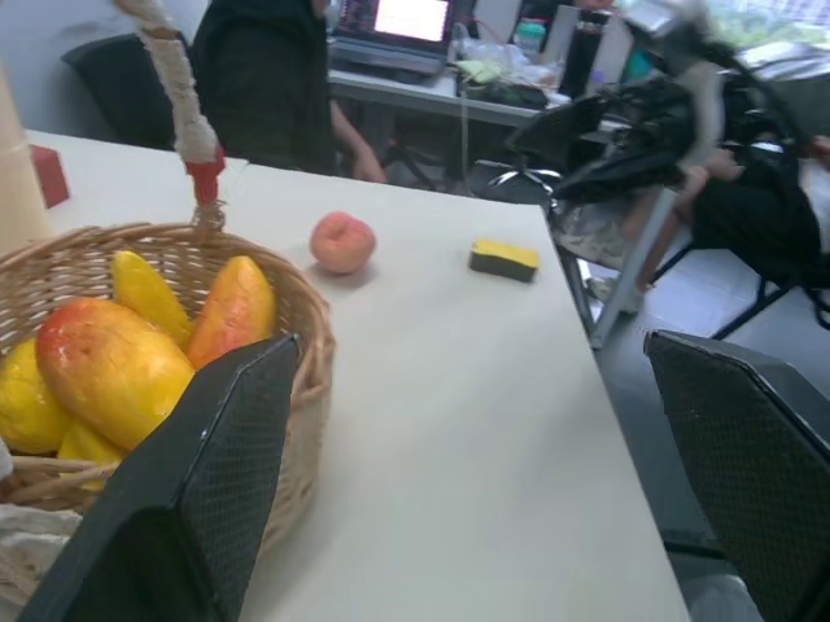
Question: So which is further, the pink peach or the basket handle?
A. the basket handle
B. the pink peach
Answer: B

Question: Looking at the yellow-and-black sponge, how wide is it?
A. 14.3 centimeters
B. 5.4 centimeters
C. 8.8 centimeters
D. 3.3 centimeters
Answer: D

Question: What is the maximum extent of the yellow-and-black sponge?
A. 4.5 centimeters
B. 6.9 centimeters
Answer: B

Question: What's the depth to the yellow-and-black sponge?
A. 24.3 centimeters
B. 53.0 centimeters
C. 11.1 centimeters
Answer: B

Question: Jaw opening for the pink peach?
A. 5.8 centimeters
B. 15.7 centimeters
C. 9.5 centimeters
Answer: A

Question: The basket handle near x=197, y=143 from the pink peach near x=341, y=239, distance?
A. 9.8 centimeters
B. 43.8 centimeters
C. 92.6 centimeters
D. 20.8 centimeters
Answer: D

